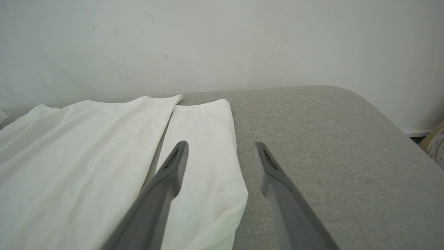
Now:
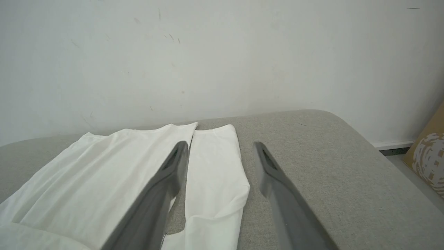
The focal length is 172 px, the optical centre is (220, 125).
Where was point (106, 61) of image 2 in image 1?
[62, 8]
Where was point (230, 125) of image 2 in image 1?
[224, 101]
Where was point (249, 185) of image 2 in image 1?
[246, 192]
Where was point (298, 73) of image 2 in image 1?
[315, 37]
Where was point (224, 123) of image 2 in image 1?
[217, 97]
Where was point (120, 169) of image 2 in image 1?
[66, 155]
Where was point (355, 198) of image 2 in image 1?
[400, 214]
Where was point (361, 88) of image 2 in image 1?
[387, 63]
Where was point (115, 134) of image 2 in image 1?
[71, 106]
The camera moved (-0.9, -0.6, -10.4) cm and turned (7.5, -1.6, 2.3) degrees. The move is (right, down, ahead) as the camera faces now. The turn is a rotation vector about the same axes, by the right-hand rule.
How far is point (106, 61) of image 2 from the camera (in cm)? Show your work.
Match in image 1: (62, 8)
Lens distortion: too large to triangulate
Estimated depth ≈ 49.9 cm
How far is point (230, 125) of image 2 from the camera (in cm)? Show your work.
Match in image 1: (224, 101)
Lens distortion: small
Corrected for the turn = (224, 101) rotated by (-7.5, 1.6, -2.3) degrees = (228, 123)
Disparity in x = 228 - 230 = -2 px, too small to triangulate
Estimated depth ≈ 41.9 cm
